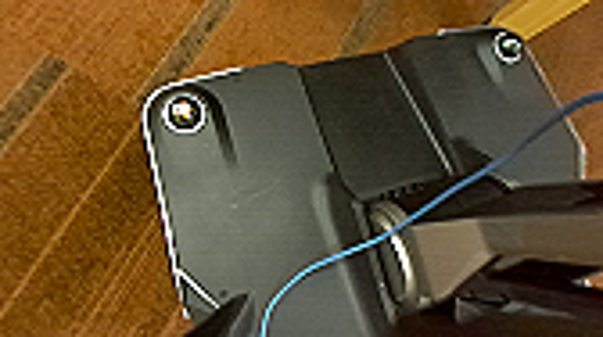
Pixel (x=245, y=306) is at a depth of 0.109m.
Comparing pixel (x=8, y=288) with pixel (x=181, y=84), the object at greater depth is pixel (x=8, y=288).
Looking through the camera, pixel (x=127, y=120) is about 0.677m away.
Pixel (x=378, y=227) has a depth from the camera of 0.387m.
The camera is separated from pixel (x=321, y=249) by 0.403m.
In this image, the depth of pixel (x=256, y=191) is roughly 0.419m.
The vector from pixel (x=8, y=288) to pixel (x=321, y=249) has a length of 0.607m.
